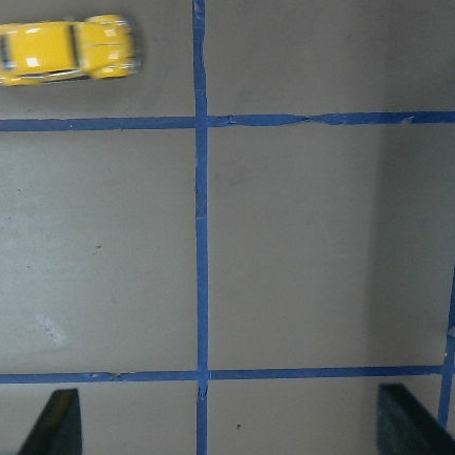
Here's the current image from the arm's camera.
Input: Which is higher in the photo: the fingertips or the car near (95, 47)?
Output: the car near (95, 47)
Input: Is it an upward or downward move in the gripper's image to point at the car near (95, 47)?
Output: up
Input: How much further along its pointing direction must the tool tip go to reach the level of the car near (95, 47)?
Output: 249mm
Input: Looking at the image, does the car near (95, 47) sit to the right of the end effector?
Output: nope
